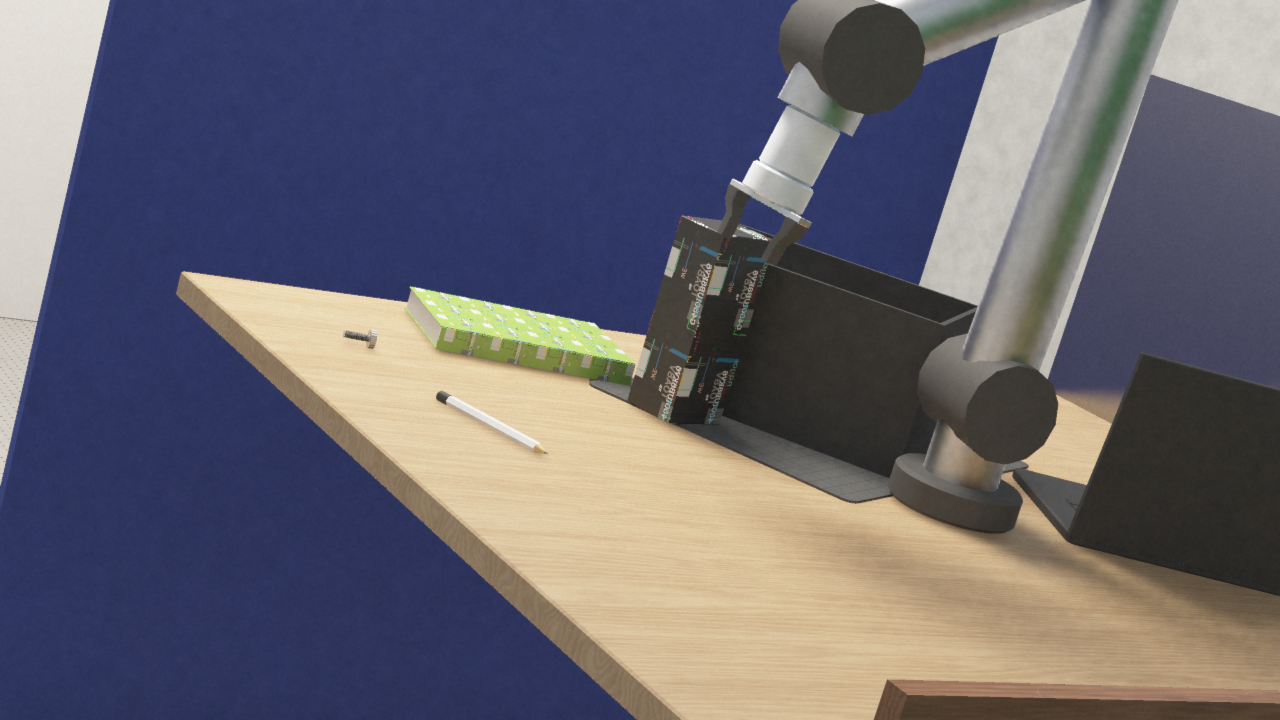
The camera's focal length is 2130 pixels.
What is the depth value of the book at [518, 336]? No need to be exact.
The book at [518, 336] sits about 2.2 meters away.
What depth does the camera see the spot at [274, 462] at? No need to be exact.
2.7 meters, roughly.
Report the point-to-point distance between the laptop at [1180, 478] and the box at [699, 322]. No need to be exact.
About 0.5 meters.
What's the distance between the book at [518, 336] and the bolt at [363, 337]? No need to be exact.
Roughly 0.2 meters.
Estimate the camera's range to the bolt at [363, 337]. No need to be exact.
Approximately 2.1 meters.
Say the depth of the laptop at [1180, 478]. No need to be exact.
2.1 meters.
